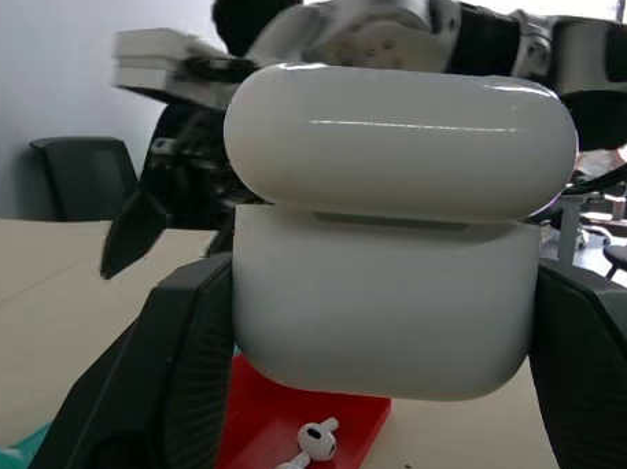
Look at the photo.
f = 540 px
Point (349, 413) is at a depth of 29.5 centimeters.
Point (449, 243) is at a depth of 8.4 centimeters.
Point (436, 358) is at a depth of 8.4 centimeters.
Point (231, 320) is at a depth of 9.3 centimeters.
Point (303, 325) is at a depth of 8.7 centimeters.
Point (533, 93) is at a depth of 7.8 centimeters.
